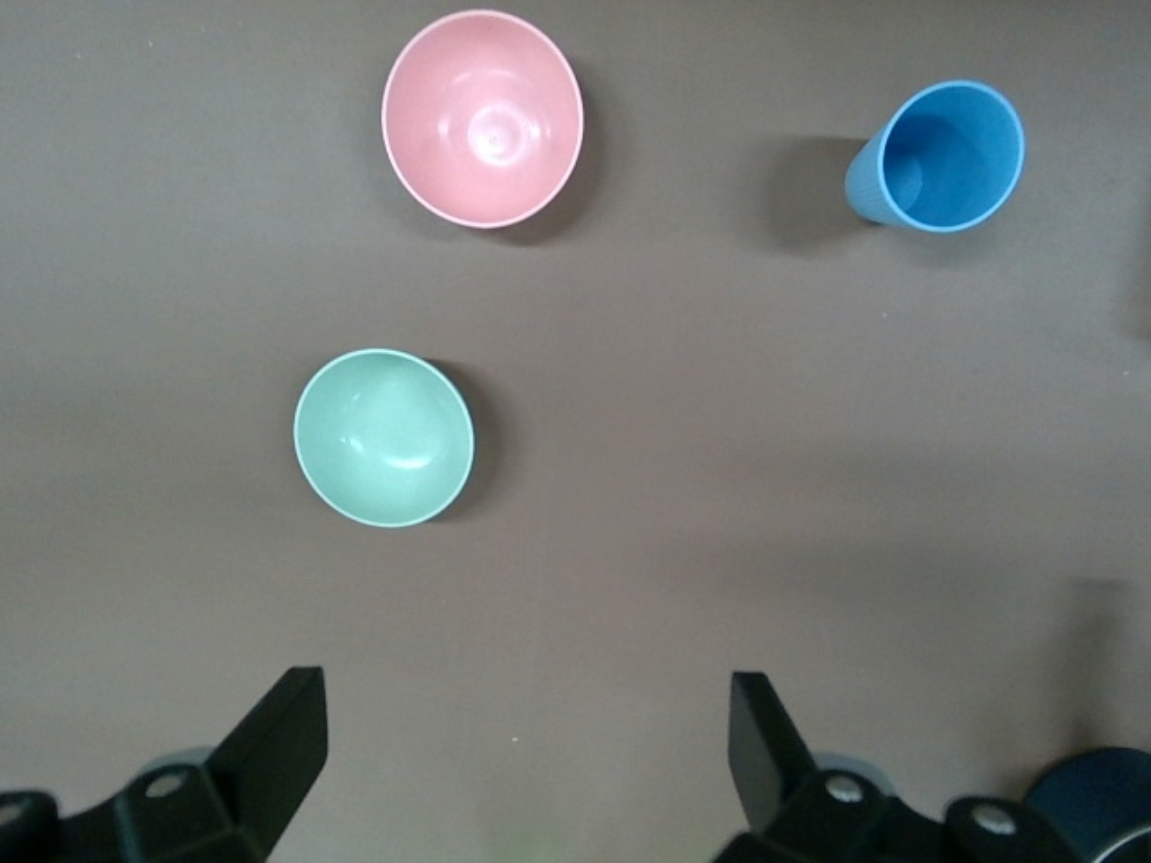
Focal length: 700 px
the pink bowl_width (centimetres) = 14
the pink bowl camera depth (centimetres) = 50
